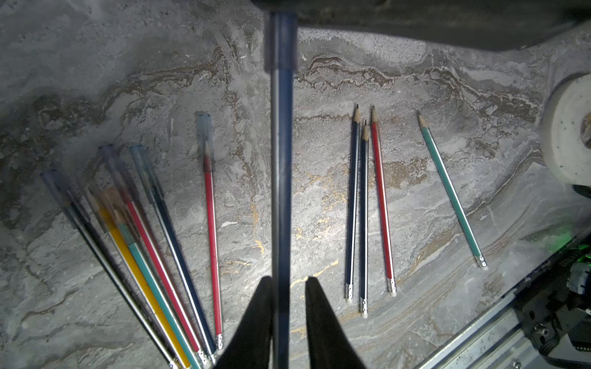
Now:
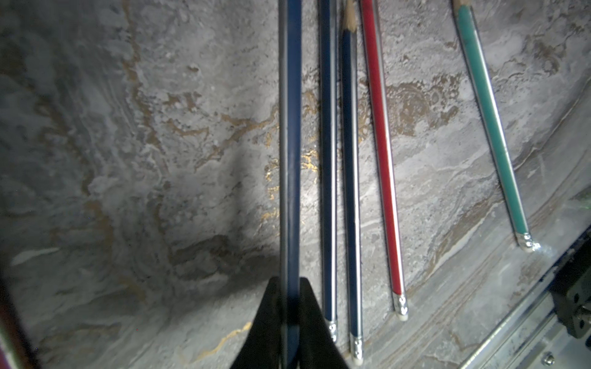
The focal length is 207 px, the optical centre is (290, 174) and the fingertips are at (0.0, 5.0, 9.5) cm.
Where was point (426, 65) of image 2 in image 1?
[406, 153]
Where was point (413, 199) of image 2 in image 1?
[400, 223]
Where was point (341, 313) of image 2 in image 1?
[356, 284]
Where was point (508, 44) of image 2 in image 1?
[457, 142]
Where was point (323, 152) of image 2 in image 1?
[350, 192]
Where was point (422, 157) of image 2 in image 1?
[405, 200]
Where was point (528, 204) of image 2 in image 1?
[483, 238]
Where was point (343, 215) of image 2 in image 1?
[359, 226]
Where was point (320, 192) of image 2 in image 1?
[347, 212]
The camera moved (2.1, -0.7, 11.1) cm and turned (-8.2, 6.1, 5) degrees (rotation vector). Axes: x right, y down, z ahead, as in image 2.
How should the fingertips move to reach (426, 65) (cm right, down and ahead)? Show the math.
In image 1: (406, 153)
Lens distortion: small
With the camera's turn undone = (406, 153) rotated by (8.2, -6.1, -5) degrees = (378, 115)
Disparity in y = 115 − 65 = 50 px
Pixels from centre = 115 − 174 = -59 px
Depth = (focal length × move down − pixels from centre × move ahead) ÷ disparity = (207 × (-0.7) − (-59) × 11.1) ÷ 50 = (-144.9 − (-654.9)) ÷ 50 = 510 ÷ 50 = 10.2 cm
Right of the camera ≈ 6.7 cm
Down from the camera ≈ -5.1 cm
From the fingertips = (right, down, depth) − fingertips = (6.7, -5.1, 10.2) − (0.0, 5.0, 9.5) = (6.7, -10.1, 0.7) cm
Between the fingers? no
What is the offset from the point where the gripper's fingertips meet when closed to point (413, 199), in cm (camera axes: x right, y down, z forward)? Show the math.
In image 1: (400, 223)
Lens distortion: small
With the camera's turn undone = (400, 223) rotated by (8.2, -6.1, -5) degrees = (374, 183)
Disparity in x = 374 − 413 = -39 px
Pixels from centre = 374 − 290 = 84 px
Depth = (focal length × move right − pixels from centre × move ahead) ÷ disparity = (207 × 2.1 − 84 × 11.1) ÷ (-39) = (434.7 − 932.4) ÷ (-39) = -497.7 ÷ (-39) = 12.8 cm
Right of the camera = (x − centre x) × depth ÷ focal length = (413 − 290) × 12.8 ÷ 207 = 7.6 cm
Down from the camera = (y − centre y) × depth ÷ focal length = (199 − 174) × 12.8 ÷ 207 = 1.5 cm
From the fingertips = (right, down, depth) − fingertips = (7.6, 1.5, 12.8) − (0.0, 5.0, 9.5) = (7.6, -3.5, 3.3) cm
Between the fingers? no
